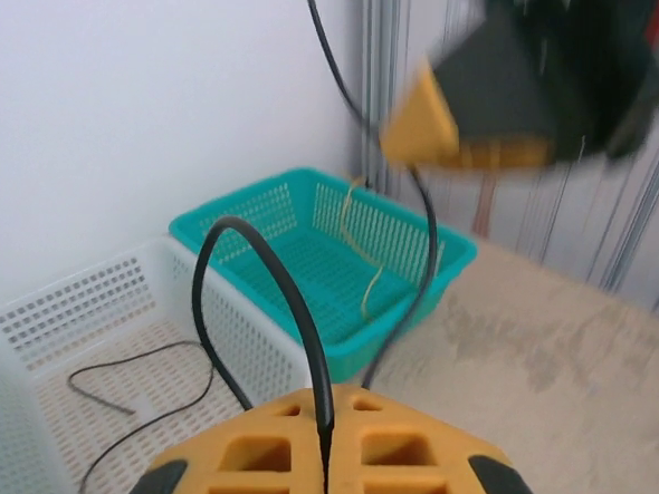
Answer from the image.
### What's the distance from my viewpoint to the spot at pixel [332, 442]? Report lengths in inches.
2.7 in.

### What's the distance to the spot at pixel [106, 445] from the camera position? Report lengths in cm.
44.0 cm.

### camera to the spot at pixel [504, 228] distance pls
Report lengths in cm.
76.8 cm.

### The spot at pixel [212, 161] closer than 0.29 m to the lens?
No.

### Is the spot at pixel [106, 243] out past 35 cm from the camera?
Yes.

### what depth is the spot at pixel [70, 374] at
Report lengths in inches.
20.4 in.

